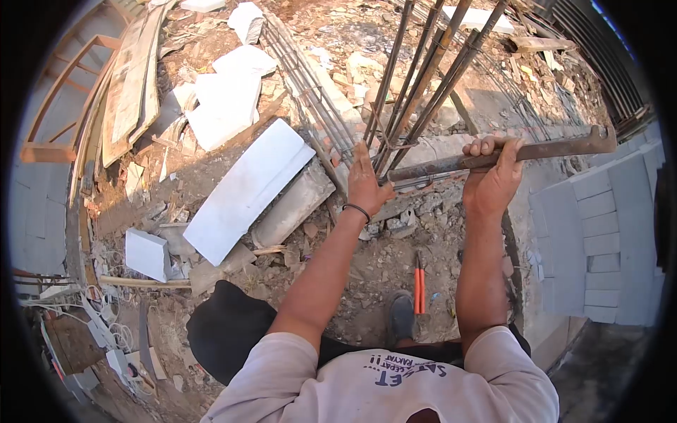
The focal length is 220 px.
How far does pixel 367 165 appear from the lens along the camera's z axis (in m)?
0.439

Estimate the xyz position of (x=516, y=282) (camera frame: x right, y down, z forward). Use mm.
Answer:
(756, 279, 677)

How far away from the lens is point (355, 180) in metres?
0.464

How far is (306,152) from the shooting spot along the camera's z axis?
2.482 feet

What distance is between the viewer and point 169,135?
0.691 metres

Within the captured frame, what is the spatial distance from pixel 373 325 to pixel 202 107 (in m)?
0.980

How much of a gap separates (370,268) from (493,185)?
1.812ft

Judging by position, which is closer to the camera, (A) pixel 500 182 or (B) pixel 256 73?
(A) pixel 500 182

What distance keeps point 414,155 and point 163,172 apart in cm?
104.3

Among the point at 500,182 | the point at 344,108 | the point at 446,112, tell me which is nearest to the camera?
the point at 500,182

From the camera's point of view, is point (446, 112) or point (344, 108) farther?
point (446, 112)

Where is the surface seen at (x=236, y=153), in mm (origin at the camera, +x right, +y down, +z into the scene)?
(-428, -260, 777)

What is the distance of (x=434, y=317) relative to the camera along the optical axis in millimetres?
654

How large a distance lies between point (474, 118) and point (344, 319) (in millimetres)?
985

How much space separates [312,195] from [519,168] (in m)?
0.631

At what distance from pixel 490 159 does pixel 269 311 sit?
41.7cm

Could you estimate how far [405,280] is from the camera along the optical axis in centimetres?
70.4

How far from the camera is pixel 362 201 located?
444mm

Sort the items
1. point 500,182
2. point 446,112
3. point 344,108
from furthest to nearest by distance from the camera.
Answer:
1. point 446,112
2. point 344,108
3. point 500,182

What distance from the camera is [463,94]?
0.800m

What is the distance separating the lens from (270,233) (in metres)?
0.819

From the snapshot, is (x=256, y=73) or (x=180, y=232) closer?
(x=256, y=73)

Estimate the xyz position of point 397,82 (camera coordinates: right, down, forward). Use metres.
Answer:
(0.254, -0.614, 0.825)
